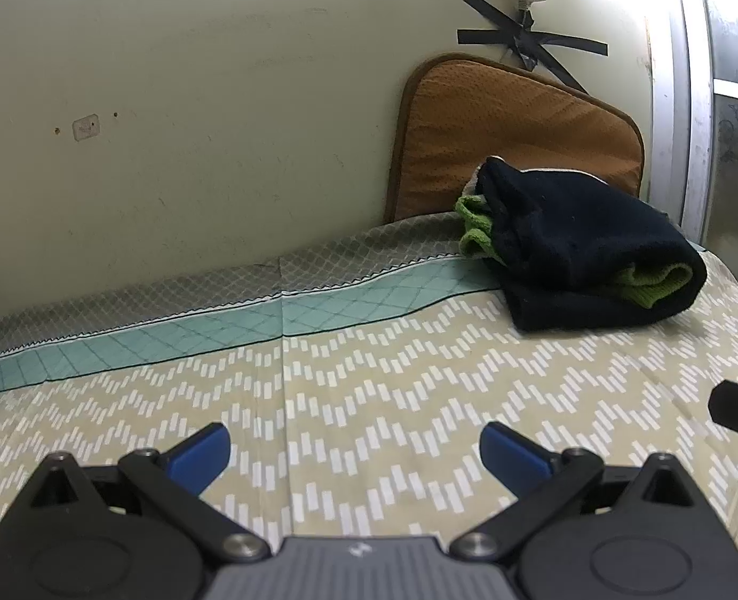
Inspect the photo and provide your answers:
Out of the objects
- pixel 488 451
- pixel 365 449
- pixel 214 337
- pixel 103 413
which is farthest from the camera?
pixel 214 337

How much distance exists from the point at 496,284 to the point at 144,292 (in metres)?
0.385

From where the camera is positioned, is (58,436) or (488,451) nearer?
(488,451)

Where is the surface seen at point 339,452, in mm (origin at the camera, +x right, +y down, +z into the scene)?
(-15, 80, 198)

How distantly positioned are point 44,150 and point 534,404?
548 mm

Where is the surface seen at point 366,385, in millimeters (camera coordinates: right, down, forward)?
(-2, 54, 248)

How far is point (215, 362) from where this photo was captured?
0.948 ft

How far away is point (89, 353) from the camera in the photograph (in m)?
0.317

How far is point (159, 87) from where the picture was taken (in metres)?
0.343

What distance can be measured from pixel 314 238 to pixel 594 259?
304 mm

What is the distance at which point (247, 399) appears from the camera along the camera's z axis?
0.246 metres

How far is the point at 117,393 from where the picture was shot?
0.259 m

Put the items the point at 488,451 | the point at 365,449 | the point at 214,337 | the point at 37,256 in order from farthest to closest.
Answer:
the point at 37,256, the point at 214,337, the point at 365,449, the point at 488,451

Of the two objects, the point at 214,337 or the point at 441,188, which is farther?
the point at 441,188

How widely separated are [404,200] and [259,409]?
0.298 metres

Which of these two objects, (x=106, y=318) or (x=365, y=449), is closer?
(x=365, y=449)

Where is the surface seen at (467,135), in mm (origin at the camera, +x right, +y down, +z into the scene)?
(112, -188, 417)

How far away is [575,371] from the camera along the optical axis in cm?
23.6

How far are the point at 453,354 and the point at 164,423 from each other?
7.90 inches

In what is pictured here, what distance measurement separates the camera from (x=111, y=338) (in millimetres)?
339

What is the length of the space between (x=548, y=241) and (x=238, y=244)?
32.8 cm

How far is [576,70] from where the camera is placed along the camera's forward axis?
16.33 inches

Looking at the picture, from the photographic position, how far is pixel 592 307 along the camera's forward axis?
0.267m
